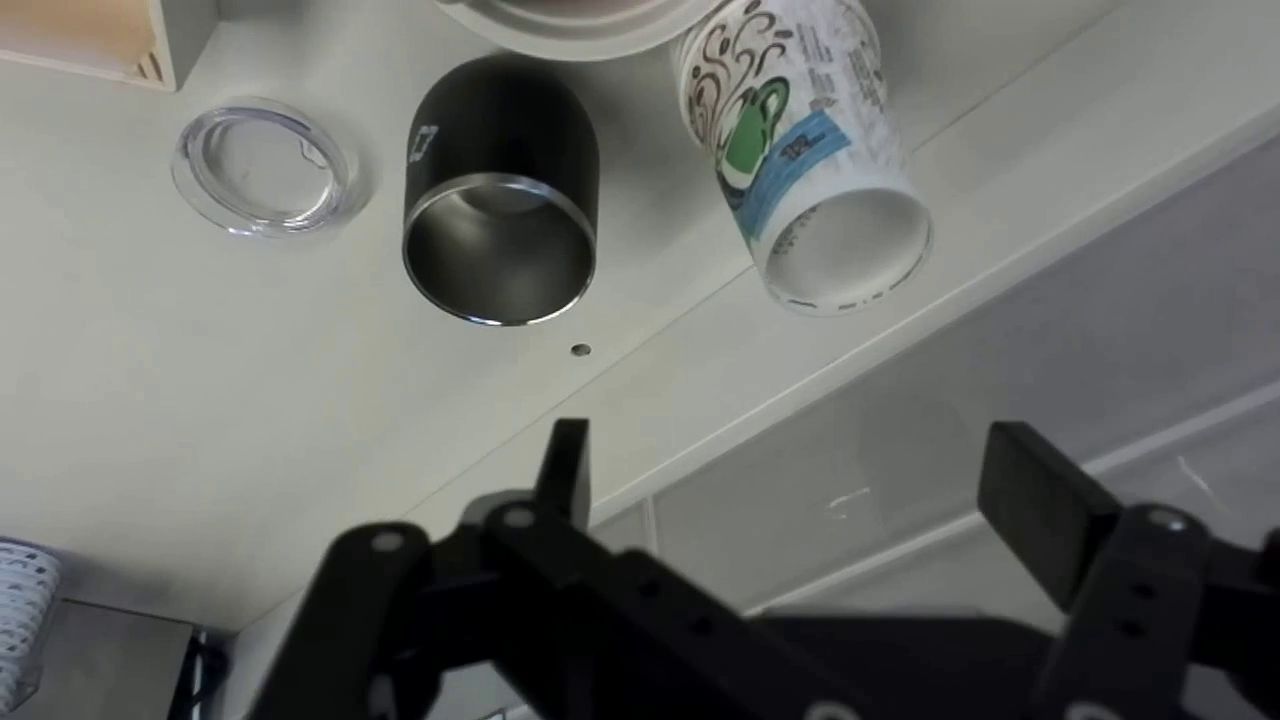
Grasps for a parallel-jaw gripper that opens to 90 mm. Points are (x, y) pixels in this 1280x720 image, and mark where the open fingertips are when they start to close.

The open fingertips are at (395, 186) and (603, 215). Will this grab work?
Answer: Yes

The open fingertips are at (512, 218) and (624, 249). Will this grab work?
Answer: Yes

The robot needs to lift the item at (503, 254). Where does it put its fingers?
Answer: [[399, 200], [601, 212]]

